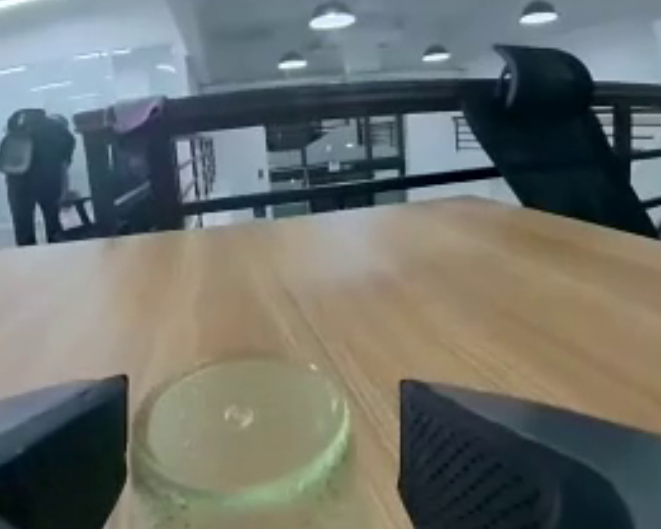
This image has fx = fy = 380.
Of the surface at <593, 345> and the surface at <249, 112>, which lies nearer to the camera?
The surface at <593, 345>
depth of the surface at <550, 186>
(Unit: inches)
~31.7 inches
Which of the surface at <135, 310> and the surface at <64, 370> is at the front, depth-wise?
The surface at <64, 370>
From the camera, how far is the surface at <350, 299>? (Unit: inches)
~15.6 inches
